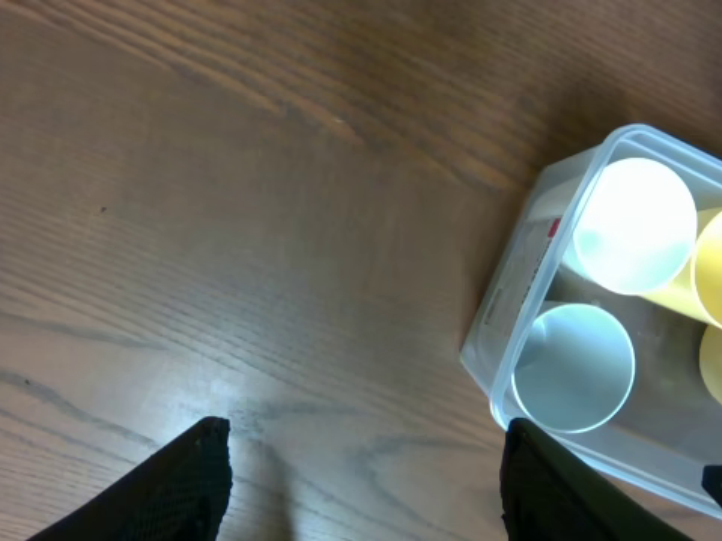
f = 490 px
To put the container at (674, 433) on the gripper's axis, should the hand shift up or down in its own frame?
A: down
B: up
A
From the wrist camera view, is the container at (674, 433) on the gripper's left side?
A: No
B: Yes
A
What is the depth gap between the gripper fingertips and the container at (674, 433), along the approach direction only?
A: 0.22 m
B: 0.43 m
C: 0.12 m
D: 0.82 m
A
